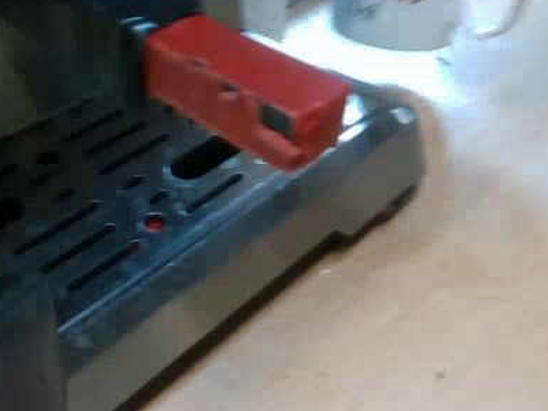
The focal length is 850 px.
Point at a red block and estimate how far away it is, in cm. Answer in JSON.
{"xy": [247, 91], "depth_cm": 17.9}
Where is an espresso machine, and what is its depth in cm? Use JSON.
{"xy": [14, 62], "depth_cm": 39.7}
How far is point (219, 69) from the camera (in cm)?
18.5
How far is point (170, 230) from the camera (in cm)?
35.5
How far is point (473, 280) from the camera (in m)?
0.41
